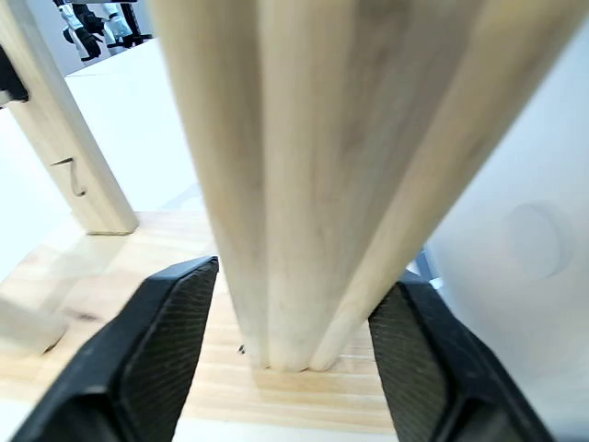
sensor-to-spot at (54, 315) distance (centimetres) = 18
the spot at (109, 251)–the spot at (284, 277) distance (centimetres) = 21
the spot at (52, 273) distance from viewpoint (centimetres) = 21
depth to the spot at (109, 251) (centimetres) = 22
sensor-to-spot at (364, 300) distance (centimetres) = 7
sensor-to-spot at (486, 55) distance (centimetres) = 3
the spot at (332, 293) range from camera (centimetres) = 7
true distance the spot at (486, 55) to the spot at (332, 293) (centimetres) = 5
